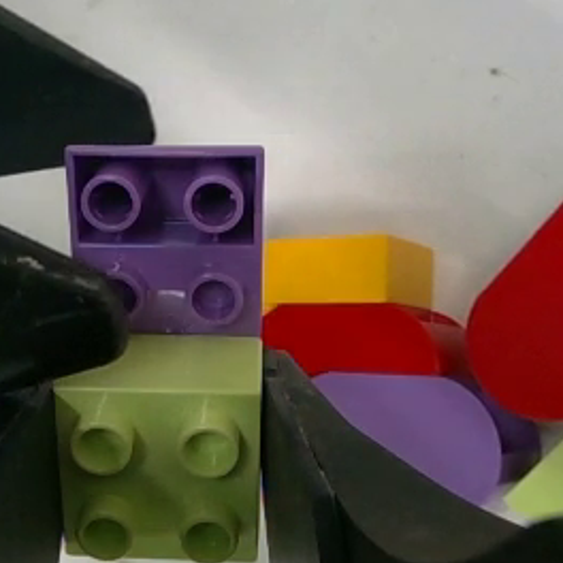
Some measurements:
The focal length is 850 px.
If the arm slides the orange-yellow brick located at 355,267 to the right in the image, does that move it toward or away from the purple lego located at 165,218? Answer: away from
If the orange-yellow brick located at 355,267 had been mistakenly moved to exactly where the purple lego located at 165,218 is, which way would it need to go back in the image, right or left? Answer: right
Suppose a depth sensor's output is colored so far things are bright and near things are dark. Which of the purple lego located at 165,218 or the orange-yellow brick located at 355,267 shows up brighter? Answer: the orange-yellow brick
